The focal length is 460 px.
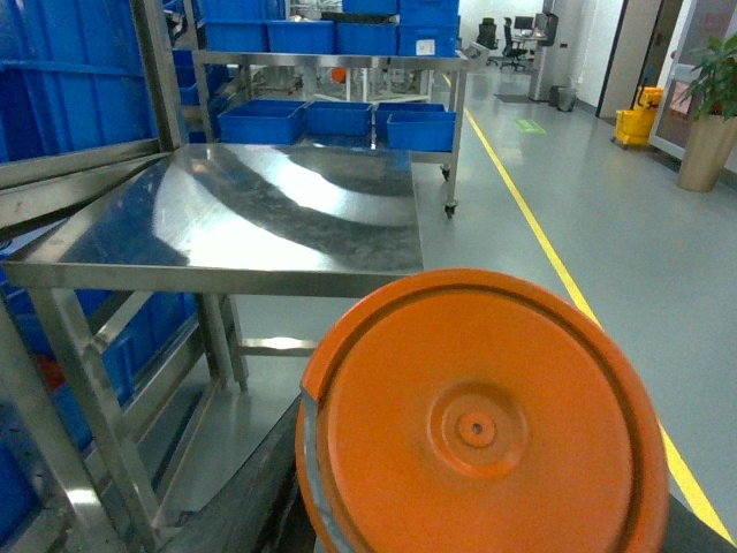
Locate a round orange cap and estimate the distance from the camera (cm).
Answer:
(478, 427), 6.6 cm

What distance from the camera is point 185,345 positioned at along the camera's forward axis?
1.285 meters

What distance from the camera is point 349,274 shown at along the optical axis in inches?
23.12

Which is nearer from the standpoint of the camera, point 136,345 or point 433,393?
point 433,393

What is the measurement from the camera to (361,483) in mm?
63

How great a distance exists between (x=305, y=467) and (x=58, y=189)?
2.677 feet

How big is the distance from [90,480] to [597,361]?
91.3cm

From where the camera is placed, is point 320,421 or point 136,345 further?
point 136,345

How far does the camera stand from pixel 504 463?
65 millimetres

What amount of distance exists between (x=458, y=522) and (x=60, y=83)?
3.277 feet

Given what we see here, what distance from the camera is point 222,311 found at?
52.39 inches

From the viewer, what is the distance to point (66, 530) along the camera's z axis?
77.3 cm

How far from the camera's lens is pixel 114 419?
761mm

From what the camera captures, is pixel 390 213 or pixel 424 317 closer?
pixel 424 317

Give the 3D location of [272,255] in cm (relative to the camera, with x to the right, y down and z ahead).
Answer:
(-14.3, -4.3, 62.9)

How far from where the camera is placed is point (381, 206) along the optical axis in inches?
31.11

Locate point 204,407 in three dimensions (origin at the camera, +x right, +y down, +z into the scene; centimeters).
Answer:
(-50.1, 34.9, 133.7)

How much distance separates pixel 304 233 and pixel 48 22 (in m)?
0.573
